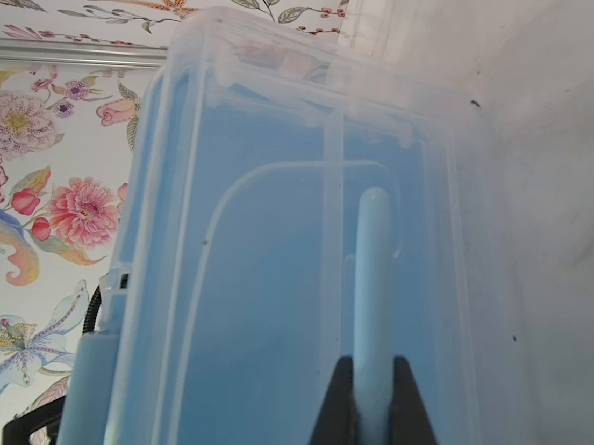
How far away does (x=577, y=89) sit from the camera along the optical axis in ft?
0.327

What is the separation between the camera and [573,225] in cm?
10.8

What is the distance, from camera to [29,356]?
31.58 inches

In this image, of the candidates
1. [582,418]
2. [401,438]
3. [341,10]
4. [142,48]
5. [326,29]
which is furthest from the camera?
[142,48]

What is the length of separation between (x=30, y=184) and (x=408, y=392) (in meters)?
0.893

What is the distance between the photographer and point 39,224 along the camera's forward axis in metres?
0.802

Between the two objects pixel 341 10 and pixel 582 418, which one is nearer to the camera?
pixel 582 418

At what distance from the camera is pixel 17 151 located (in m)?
0.799

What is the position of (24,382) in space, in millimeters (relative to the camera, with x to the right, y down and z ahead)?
(-472, 261, 802)

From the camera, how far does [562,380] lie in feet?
0.397

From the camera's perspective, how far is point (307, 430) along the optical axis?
138mm

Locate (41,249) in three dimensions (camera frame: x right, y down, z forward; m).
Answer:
(-0.466, 0.040, 0.803)

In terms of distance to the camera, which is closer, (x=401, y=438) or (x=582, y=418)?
(x=401, y=438)

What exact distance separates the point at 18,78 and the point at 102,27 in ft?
0.712

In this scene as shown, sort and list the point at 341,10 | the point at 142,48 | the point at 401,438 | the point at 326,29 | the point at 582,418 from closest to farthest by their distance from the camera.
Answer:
the point at 401,438 → the point at 582,418 → the point at 341,10 → the point at 326,29 → the point at 142,48

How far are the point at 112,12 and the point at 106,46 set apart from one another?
135 mm

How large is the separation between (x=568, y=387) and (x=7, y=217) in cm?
92.4

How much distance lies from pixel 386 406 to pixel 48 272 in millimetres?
867

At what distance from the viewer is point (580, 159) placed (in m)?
0.101

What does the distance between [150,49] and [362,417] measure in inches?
33.42

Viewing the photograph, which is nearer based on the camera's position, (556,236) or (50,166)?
(556,236)

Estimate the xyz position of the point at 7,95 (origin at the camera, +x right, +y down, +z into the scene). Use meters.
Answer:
(-0.542, -0.237, 0.798)

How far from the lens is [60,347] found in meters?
0.805
